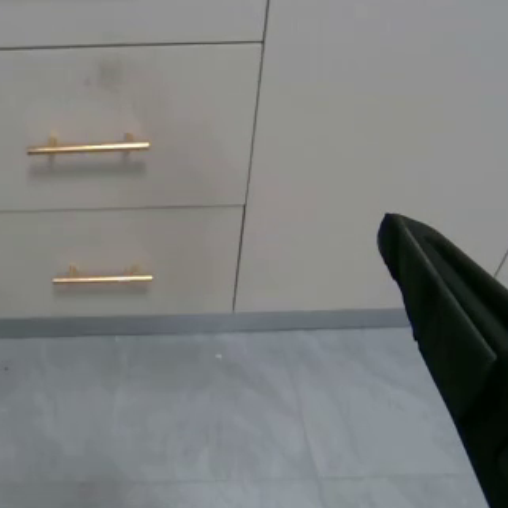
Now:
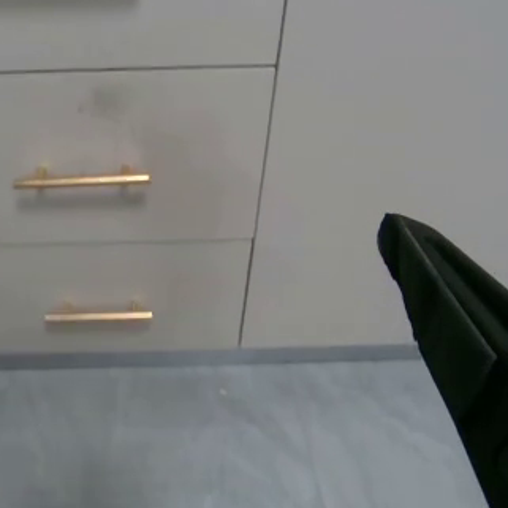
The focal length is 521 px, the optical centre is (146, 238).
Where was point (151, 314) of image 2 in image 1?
[151, 277]
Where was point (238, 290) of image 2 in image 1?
[232, 257]
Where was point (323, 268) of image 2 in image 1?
[310, 235]
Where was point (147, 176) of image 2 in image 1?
[148, 143]
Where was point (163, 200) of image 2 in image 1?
[162, 166]
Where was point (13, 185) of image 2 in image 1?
[26, 152]
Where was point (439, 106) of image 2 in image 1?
[410, 79]
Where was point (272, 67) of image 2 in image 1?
[259, 43]
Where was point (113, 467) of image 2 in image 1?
[116, 422]
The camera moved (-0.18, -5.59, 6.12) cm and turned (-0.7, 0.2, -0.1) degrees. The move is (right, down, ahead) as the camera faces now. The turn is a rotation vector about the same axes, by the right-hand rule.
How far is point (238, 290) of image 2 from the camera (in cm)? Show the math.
Match in image 1: (232, 257)
Lens distortion: small
Without the rotation = (232, 257) rotated by (0.7, -0.2, 0.1) degrees = (230, 251)
Parallax in y = 251 − 290 = -39 px
Pixels from centre = 251 − 238 = 13 px
Depth = (focal length × move down − pixels from centre × move ahead) ÷ parallax = (521 × (-5.59) − 13 × 6.12) ÷ (-39) = (-2912.39 − 79.56) ÷ (-39) = -2991.95 ÷ (-39) = 76.7 cm
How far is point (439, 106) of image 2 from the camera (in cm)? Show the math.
Match in image 1: (410, 79)
Lens distortion: small
Without the rotation = (410, 79) rotated by (0.7, -0.2, 0.1) degrees = (409, 73)
Parallax in y = 73 − 106 = -33 px
Pixels from centre = 73 − 238 = -165 px
Depth = (focal length × move down − pixels from centre × move ahead) ÷ parallax = (521 × (-5.59) − (-165) × 6.12) ÷ (-33) = (-2912.39 − (-1009.8)) ÷ (-33) = -1902.59 ÷ (-33) = 57.7 cm
